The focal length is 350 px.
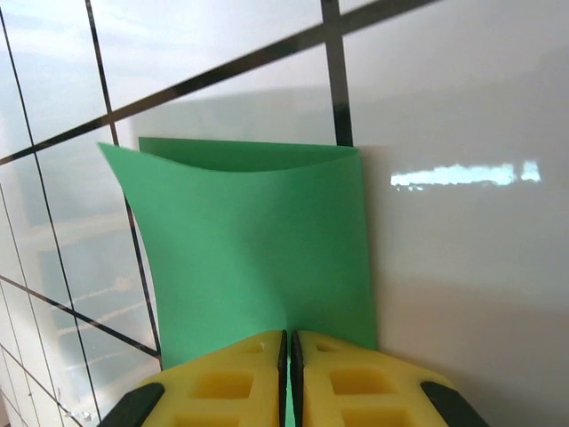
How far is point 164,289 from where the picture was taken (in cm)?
13.0

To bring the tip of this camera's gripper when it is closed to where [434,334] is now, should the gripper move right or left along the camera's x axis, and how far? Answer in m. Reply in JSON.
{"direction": "right", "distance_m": 0.028}

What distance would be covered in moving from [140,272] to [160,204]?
0.148 feet

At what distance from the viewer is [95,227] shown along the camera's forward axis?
164mm

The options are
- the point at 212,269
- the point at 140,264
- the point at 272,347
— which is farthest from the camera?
the point at 140,264

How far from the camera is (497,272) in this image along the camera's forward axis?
5.9 cm

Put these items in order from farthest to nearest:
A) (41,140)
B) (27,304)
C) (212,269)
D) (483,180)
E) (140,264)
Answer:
(27,304) > (41,140) > (140,264) > (212,269) > (483,180)

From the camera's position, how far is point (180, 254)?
117 millimetres

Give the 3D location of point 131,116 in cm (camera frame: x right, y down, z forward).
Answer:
(-5.4, -3.5, 12.4)

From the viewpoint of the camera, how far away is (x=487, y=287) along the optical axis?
6.1 cm

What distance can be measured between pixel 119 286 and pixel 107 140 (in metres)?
0.067

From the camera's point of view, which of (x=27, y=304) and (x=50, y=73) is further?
(x=27, y=304)

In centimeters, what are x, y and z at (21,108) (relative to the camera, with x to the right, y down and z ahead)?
(-14.9, -6.1, 19.7)

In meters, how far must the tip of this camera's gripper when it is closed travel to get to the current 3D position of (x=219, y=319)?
0.030

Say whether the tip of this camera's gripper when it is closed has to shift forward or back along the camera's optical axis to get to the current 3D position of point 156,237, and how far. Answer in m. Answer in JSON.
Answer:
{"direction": "forward", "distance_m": 0.029}

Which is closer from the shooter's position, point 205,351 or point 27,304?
point 205,351

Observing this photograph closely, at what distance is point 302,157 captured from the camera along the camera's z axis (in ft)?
0.261

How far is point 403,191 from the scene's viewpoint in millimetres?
67

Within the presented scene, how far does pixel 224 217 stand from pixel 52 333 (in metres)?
0.241

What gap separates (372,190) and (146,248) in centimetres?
9.2

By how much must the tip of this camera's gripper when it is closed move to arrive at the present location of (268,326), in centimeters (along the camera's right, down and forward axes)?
(-0.6, -0.4, 0.5)

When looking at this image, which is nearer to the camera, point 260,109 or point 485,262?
point 485,262

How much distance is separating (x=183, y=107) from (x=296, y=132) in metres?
0.043

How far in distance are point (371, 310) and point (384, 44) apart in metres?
0.053

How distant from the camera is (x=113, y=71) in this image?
125 mm

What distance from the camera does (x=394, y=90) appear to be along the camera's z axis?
0.210 feet

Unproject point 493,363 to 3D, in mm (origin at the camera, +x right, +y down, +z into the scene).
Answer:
(38, 26, 63)
